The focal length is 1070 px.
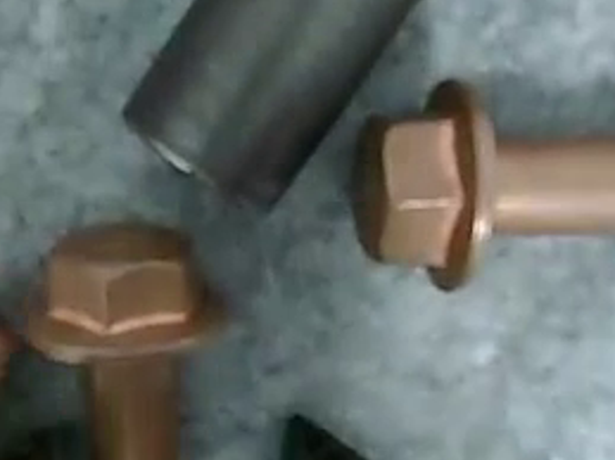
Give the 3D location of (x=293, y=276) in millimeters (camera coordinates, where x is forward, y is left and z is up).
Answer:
(120, 2, -5)

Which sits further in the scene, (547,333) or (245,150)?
(547,333)

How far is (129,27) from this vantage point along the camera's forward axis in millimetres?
112

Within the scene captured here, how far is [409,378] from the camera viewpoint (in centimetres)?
12.4

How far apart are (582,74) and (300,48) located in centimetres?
3.4

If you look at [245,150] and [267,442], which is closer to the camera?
[245,150]

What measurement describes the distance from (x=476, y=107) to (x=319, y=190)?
0.83 inches

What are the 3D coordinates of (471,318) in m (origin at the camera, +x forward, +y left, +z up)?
(0.123, -0.018, -0.010)

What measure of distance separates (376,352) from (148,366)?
1.08 inches

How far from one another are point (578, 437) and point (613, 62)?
4.2 cm

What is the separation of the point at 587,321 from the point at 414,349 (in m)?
0.019

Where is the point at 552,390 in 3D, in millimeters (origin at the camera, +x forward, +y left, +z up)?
(125, -27, -18)

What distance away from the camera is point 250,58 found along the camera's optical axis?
98 mm

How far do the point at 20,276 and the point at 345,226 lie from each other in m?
0.037

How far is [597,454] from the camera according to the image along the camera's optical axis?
128 mm

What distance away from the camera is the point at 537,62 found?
0.116 meters

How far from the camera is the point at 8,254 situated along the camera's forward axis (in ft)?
0.381

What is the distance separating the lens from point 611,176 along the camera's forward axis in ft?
0.358

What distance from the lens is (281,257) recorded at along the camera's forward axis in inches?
4.68

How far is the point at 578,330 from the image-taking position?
124 millimetres
